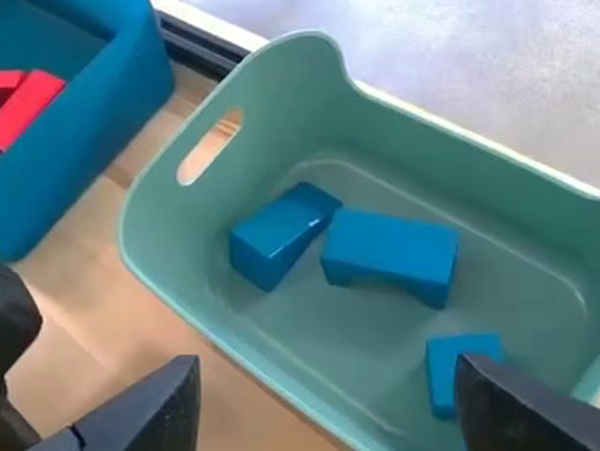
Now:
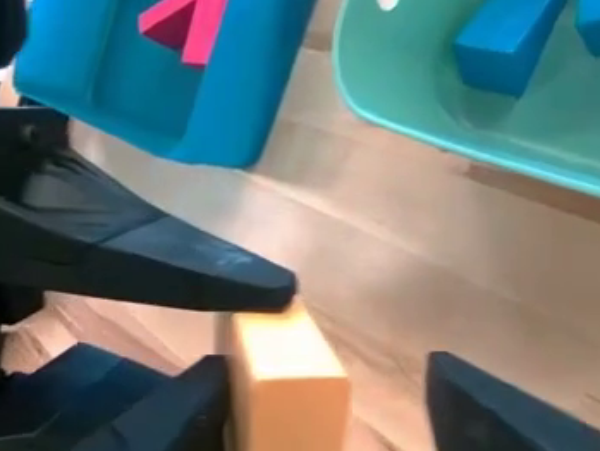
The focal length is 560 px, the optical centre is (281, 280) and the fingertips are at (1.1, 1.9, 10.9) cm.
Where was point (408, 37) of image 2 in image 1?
[193, 212]
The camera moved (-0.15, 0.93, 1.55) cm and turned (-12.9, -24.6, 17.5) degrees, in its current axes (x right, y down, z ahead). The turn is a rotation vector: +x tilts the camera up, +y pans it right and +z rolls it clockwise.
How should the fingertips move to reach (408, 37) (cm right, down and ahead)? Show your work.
In image 1: (193, 212)
Lens distortion: small
Corrected for the turn = (193, 212) rotated by (12.9, 24.6, -17.5) degrees = (398, 70)
Parallax in y = 70 − 37 = 33 px
Pixels from centre = 70 − 280 = -210 px
Depth = (focal length × move down − pixels from centre × move ahead) / parallax = (560 × 0.93 − (-210) × 1.55) / 33 = (520.8 − (-325.5)) / 33 = 846.3 / 33 = 25.6 cm
Right of the camera ≈ 5.9 cm
Down from the camera ≈ -11.3 cm
Offset = (right, down, depth) − fingertips = (5.9, -11.3, 25.6) − (1.1, 1.9, 10.9) = (4.8, -13.2, 14.7) cm
Between the fingers? no
